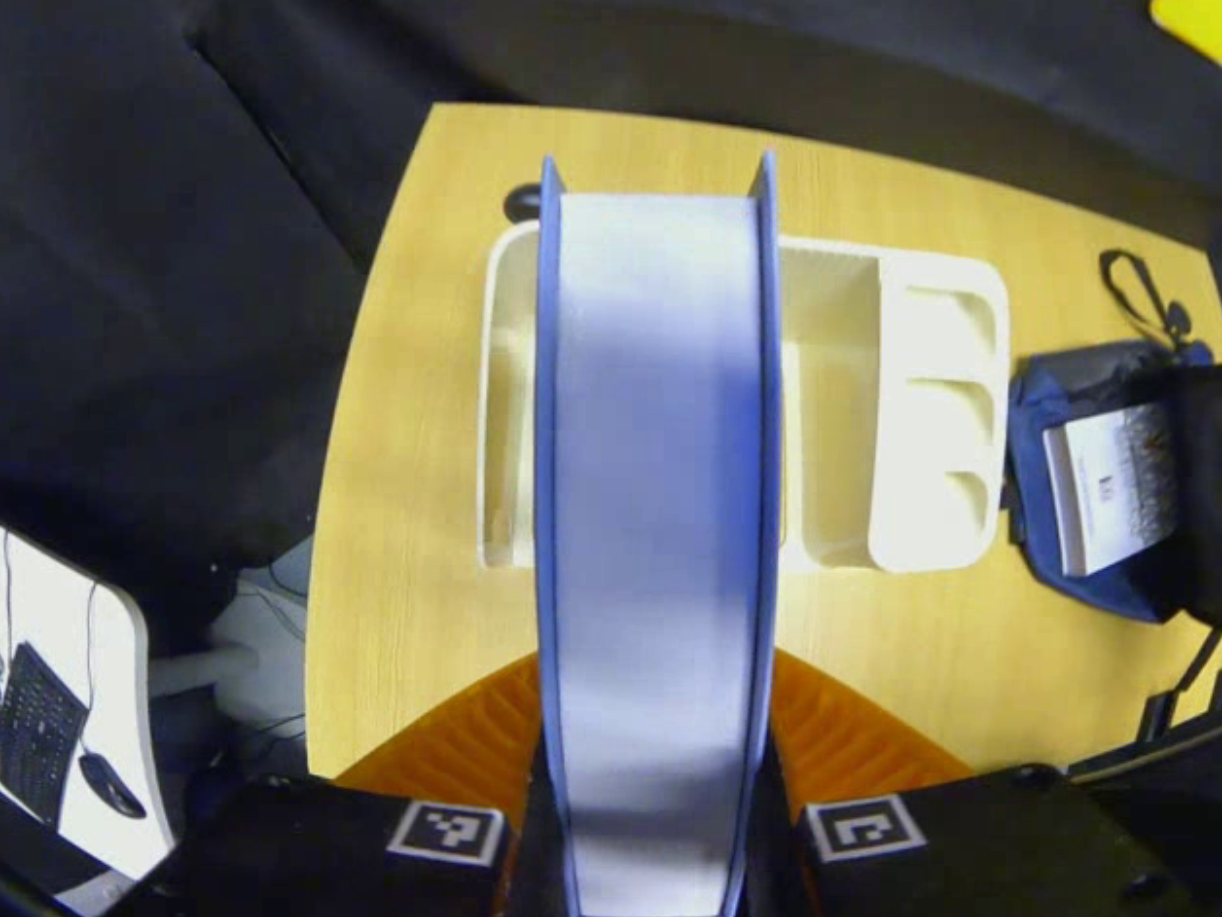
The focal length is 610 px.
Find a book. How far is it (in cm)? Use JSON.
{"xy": [652, 540], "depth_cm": 11.5}
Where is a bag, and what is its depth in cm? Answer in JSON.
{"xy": [1075, 462], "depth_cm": 46.1}
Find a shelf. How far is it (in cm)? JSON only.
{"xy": [898, 423], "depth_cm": 34.9}
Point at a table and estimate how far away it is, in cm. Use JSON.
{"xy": [392, 540], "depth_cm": 43.6}
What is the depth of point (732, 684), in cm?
11.0
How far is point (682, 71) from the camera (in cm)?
48.5
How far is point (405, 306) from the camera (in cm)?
49.5
